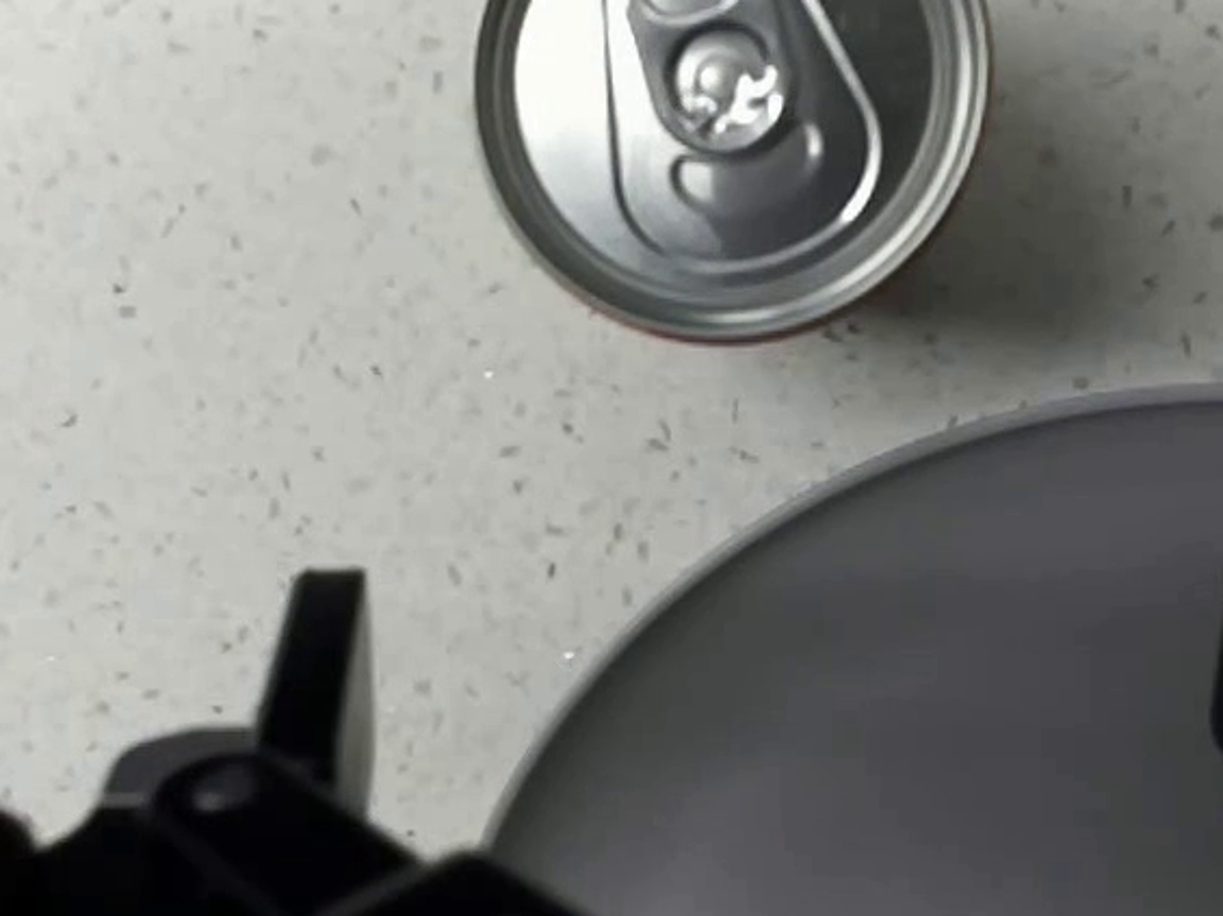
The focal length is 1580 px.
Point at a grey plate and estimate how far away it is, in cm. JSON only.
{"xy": [875, 763], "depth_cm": 27.7}
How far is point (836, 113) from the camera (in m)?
0.165
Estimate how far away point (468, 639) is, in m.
0.289
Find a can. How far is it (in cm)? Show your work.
Position in the image: (730, 44)
Opposite edges: (477, 77), (988, 77)
Size in pixels = 988 − 477 = 511 px
Physical size ≈ 5.3 cm
Depth = focal length × physical size ÷ size in pixels = 1580 × 5.3 ÷ 511 = 16.4 cm
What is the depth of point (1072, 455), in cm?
25.6
